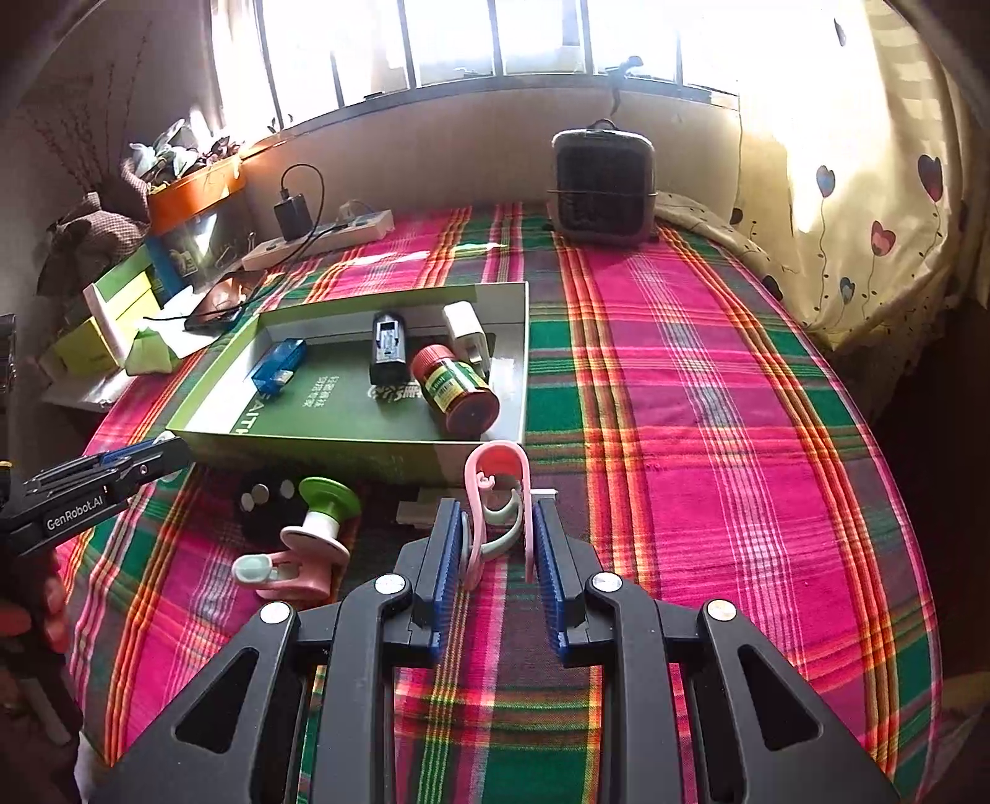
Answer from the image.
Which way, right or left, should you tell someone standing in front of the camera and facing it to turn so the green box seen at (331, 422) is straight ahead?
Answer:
right
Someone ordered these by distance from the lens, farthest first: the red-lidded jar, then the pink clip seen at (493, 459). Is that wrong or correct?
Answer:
correct
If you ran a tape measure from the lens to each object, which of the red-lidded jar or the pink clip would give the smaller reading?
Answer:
the pink clip
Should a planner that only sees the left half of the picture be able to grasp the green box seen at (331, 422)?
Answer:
yes
